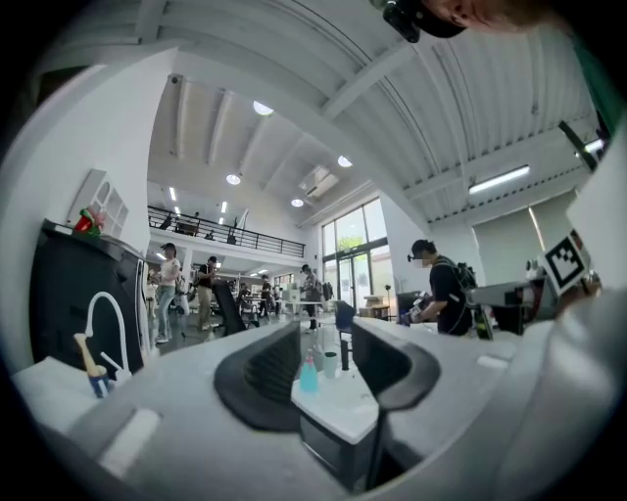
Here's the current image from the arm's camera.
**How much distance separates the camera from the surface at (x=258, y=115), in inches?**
Its depth is about 135.1 in.

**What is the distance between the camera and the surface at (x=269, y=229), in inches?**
About 253.7 in.

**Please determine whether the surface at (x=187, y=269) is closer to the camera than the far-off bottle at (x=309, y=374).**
No

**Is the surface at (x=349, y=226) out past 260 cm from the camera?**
Yes

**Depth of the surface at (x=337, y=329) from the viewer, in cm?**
182.6 cm, roughly.

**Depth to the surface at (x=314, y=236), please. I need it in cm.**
688.6 cm or so.

